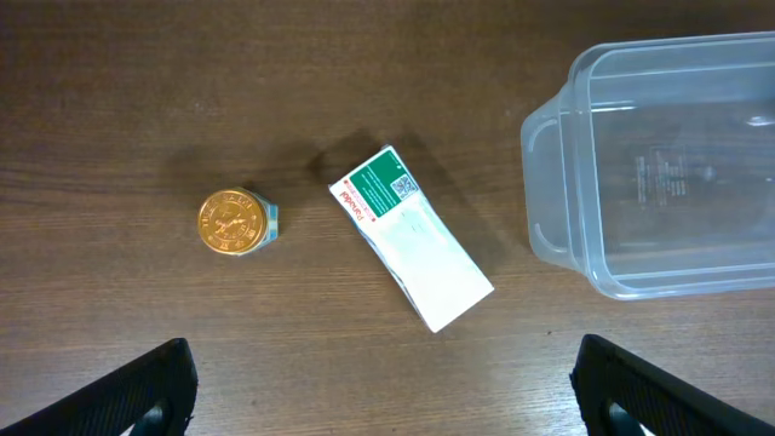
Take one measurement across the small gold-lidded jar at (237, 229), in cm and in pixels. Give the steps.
Physical span ≈ 4.0 cm
Endpoints: (237, 188), (237, 254)
Span in pixels = 254 − 188 = 66 px
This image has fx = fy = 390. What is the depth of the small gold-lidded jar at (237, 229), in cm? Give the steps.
Depth = focal length × physical span ÷ span in pixels = 390 × 4.0 ÷ 66 = 23.6 cm
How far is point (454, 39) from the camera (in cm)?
29.9
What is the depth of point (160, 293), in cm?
28.0
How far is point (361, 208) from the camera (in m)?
0.26
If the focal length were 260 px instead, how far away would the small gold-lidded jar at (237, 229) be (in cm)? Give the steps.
Depth = focal length × physical span ÷ span in pixels = 260 × 4.0 ÷ 66 = 15.8 cm
